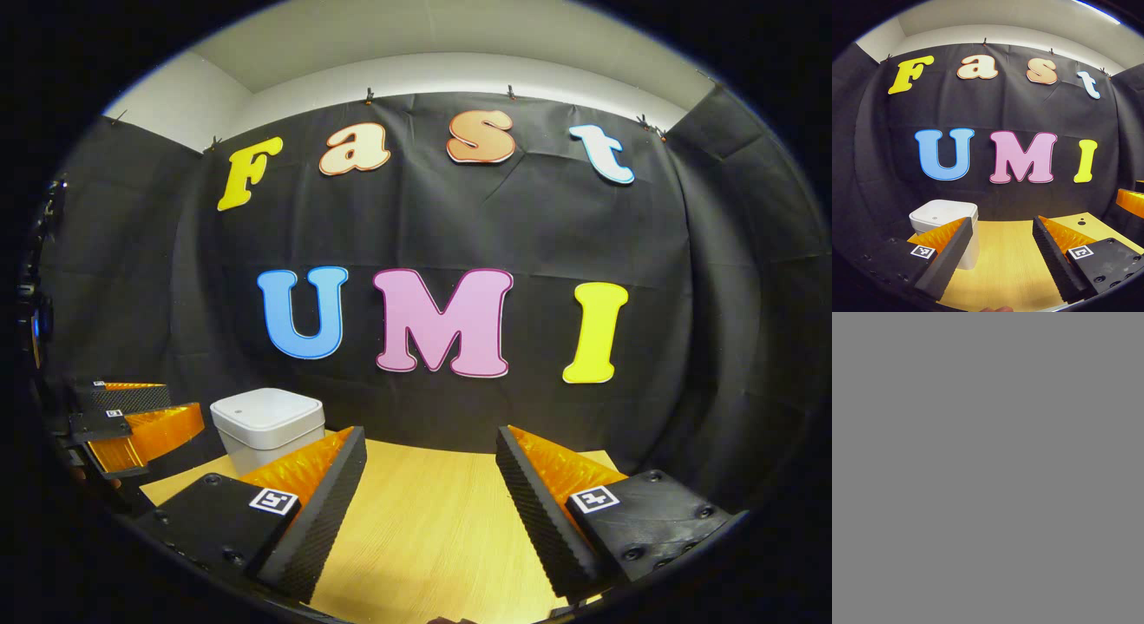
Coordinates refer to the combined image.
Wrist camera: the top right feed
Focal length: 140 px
Range to the spot at (907, 117) (cm)? Number only.
71.5

what is distance between the spot at (923, 236) and the garbage bin seen at (943, 217)
[cm] Number only.
33.5

What is the distance between the camera and the spot at (923, 236) (cm)? Number only.
9.1

Find the depth of the garbage bin seen at (943, 217). [cm] Number only.
38.4

Which of the spot at (908, 205) and the spot at (936, 208) is the camera farther from?
spot at (908, 205)

what is distance of the spot at (1012, 134) to the camera
[cm] Number only.
69.8

I'd like to know the distance between the spot at (1012, 134) and the spot at (1079, 164). [cm] Number only.
44.7

